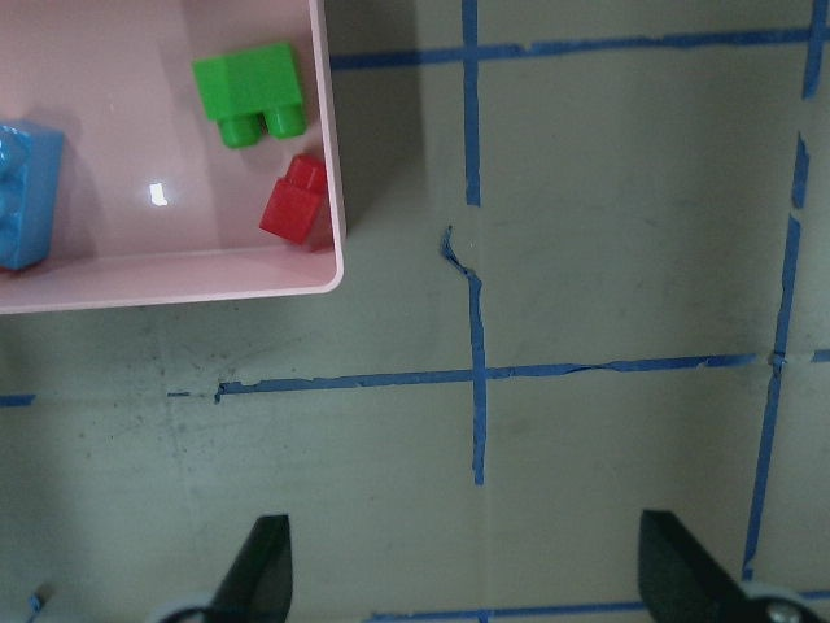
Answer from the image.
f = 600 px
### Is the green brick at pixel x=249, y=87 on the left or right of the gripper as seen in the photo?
Left.

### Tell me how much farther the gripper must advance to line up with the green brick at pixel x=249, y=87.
Roughly 24.2 centimetres.

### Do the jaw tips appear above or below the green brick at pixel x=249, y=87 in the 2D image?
Below.

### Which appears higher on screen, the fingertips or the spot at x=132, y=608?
The fingertips.

